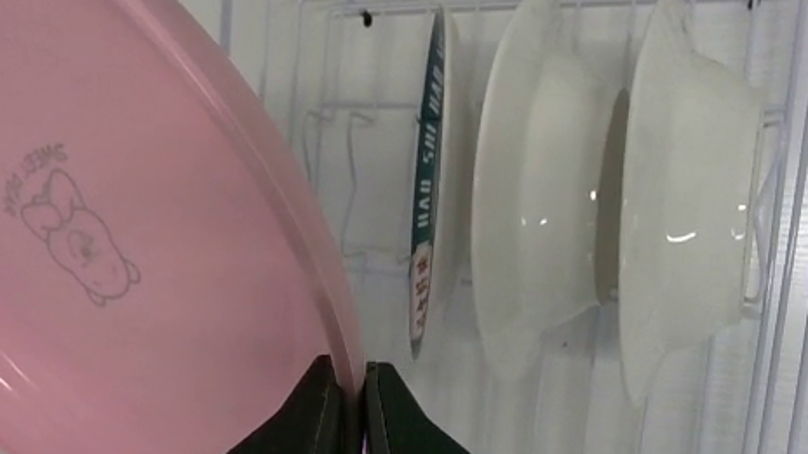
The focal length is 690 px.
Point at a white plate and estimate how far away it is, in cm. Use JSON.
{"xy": [547, 108], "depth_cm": 26.9}
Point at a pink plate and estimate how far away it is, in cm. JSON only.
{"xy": [44, 176], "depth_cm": 17.5}
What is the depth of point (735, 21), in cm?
37.2
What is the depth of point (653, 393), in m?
0.402
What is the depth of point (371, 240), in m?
0.471
